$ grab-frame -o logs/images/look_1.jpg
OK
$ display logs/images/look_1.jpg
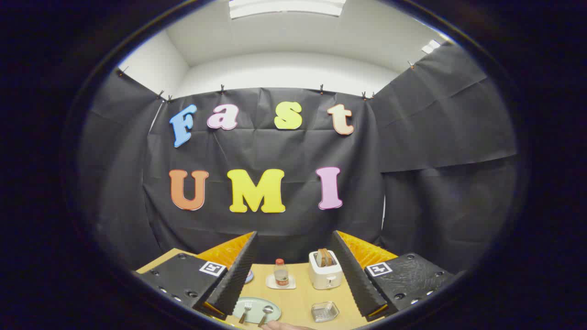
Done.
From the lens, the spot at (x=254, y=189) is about 86.6 cm away.
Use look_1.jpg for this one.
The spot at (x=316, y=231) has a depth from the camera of 85.6 cm.
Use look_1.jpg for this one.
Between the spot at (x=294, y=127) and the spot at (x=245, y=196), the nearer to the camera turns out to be the spot at (x=245, y=196).
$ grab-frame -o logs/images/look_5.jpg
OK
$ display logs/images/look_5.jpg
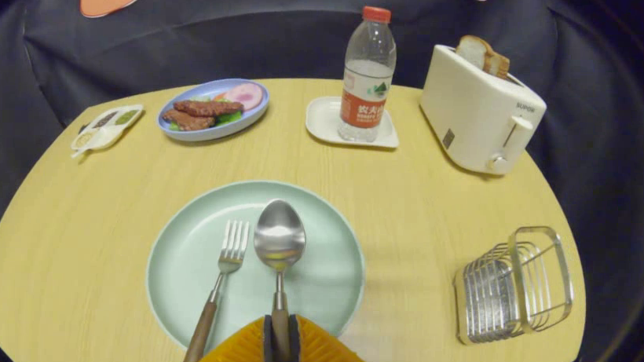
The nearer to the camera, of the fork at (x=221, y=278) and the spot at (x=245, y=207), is the fork at (x=221, y=278).
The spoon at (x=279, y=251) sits 17.8 cm from the camera.
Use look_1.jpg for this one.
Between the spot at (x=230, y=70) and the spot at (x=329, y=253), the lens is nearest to the spot at (x=329, y=253).
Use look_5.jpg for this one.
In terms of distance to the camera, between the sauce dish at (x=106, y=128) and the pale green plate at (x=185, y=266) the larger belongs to the sauce dish.
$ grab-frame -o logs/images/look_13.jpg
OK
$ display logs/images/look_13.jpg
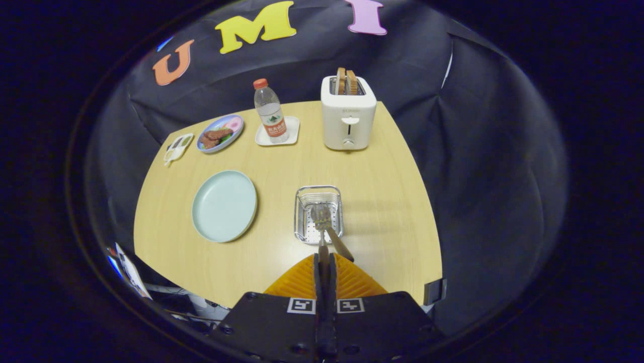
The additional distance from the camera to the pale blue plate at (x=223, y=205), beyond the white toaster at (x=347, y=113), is 5.1 cm.
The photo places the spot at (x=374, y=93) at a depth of 62.3 cm.
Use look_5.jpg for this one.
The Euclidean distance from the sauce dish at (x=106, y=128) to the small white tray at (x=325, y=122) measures 45.6 cm.
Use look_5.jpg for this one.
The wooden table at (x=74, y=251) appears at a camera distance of 20.5 cm.
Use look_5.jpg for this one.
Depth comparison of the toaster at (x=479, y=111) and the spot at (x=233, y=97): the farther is the spot at (x=233, y=97).
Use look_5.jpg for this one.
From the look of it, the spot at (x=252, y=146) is 36.8 cm from the camera.
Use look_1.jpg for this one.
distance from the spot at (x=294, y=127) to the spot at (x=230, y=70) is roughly 104.5 cm
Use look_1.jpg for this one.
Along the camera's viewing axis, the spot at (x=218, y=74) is 102.2 cm out.
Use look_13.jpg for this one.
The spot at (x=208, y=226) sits 32.2 cm from the camera.
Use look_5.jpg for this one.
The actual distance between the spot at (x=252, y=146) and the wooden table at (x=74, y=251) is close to 32.7 cm.
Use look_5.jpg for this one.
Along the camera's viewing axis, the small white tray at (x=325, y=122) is 41.8 cm out.
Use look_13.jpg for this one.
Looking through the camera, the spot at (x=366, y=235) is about 31.8 cm away.
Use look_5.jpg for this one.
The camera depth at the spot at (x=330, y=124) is 41.6 cm.
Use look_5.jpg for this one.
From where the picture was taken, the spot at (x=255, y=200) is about 27.6 cm away.
